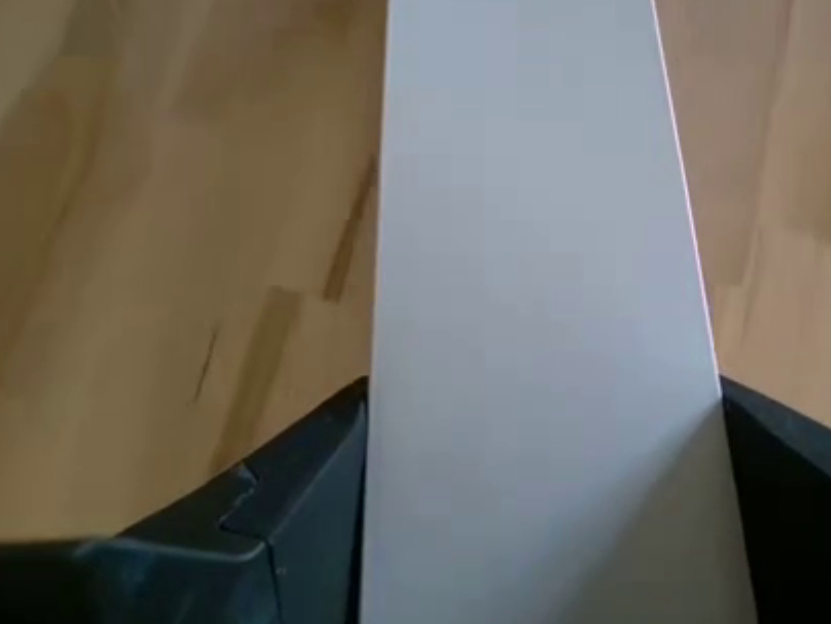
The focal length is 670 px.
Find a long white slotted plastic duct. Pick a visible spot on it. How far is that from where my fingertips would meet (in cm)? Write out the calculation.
Where the fingertips would meet: pixel (546, 409), depth ≈ 10.9 cm
Long white slotted plastic duct: pixel (555, 540), depth ≈ 8.4 cm
Forward = object depth - fingertip depth = 8.4 - 10.9 = -2.5 cm
Right of the fingertips ≈ -0.1 cm
Down from the fingertips ≈ 1.2 cm
Straight-line distance = √(forward² + right² + down²) = √((-2.5)² + (-0.1)² + 1.2²) = 2.8 cm
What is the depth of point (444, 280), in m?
0.097
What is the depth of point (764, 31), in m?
0.207
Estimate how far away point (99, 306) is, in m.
0.184
